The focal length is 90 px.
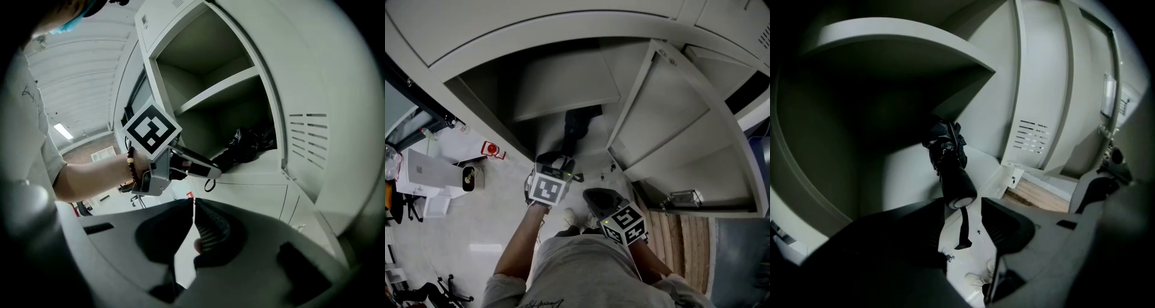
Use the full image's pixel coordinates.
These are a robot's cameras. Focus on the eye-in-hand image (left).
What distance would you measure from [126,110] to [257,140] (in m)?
3.281

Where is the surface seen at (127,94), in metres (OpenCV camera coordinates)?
(-1.694, -1.533, 1.802)

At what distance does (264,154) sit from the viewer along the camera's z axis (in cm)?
22.0

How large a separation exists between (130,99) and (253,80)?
2958 mm

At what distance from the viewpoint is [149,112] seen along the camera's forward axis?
113 mm

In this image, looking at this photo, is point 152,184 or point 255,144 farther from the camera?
point 255,144

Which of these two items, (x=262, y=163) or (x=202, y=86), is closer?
(x=262, y=163)

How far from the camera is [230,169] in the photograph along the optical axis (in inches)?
8.62

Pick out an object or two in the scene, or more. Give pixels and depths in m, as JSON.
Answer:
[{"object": "umbrella", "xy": [249, 145], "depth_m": 0.217}]

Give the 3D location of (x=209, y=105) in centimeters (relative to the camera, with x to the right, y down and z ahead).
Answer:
(6.4, -19.2, 33.2)

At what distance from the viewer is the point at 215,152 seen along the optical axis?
0.405m

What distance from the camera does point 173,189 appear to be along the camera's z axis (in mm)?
1511

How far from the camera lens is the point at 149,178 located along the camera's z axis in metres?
0.156

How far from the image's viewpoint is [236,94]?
277 mm

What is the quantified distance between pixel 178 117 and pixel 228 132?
372 mm

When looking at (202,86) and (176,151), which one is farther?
(202,86)

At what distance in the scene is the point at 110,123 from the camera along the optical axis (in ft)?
9.426

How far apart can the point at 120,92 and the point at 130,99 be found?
388 mm
